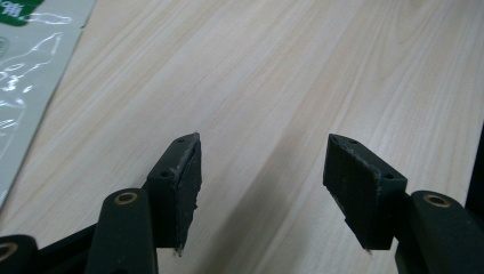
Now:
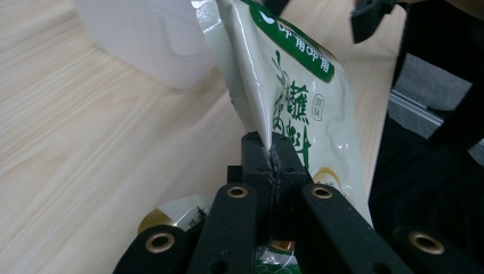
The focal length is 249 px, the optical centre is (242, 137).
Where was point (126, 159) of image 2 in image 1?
[155, 50]
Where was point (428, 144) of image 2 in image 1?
out of view
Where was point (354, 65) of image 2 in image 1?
out of view
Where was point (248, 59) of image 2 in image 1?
out of view
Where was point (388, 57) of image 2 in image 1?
out of view
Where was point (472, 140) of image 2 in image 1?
out of view
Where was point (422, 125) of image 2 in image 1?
out of view
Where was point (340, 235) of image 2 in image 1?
on the gripper
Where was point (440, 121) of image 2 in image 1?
out of view
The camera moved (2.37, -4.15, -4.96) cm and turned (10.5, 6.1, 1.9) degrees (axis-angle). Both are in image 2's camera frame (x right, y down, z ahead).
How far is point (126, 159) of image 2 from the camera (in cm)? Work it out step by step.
Match in image 1: (155, 50)
Lens distortion: small
With the camera's turn undone = (155, 50) rotated by (-10.5, -6.1, -1.9) degrees = (127, 99)
Disparity in y = 99 - 159 = -60 px
Pixels from centre = 99 - 137 = -38 px
Depth = (focal length * move down - pixels from centre * move ahead) / disparity = (249 * (-4.15) - (-38) * (-4.96)) / (-60) = (-1033.35 - 188.48) / (-60) = -1221.83 / (-60) = 20.4 cm
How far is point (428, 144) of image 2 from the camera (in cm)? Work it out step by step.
Match in image 1: out of view, so can't triangulate
Depth: about 38.2 cm
